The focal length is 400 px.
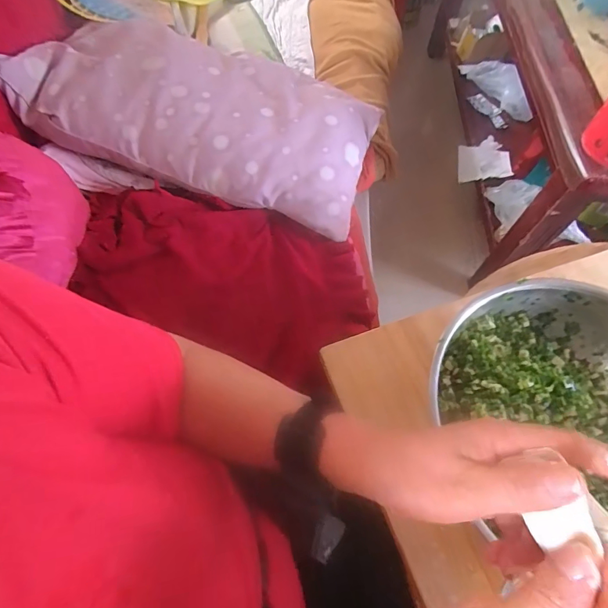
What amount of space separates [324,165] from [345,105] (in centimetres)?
14.9

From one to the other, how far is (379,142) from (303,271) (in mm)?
351

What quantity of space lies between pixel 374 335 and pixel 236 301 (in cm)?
22.8

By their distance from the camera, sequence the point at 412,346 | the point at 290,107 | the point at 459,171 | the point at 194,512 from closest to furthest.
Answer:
the point at 194,512 < the point at 412,346 < the point at 290,107 < the point at 459,171

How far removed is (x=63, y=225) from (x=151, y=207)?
0.131m

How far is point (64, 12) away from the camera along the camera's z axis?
2.449 ft

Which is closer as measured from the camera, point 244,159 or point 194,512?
point 194,512

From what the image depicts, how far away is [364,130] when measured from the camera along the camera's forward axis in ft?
2.367

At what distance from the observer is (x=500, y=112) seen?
48.49 inches

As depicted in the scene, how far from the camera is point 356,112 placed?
0.704 meters

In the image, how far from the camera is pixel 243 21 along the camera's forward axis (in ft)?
3.088

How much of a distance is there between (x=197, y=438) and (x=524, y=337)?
1.116 feet

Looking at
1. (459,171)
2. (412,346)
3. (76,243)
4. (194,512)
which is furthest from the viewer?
(459,171)

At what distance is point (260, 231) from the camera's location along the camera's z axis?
25.00 inches

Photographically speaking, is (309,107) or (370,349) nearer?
(370,349)

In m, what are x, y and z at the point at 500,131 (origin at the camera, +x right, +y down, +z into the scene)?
(0.579, -0.512, 1.185)

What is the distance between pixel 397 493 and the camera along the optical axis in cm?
24.6

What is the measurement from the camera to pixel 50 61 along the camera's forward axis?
694mm

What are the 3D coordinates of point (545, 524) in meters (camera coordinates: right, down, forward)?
(0.119, 0.108, 0.209)

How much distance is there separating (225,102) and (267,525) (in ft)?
2.039

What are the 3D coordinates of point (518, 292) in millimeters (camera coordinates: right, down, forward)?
(222, -12, 426)

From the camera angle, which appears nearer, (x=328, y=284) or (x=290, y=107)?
(x=328, y=284)

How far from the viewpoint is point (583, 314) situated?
445mm
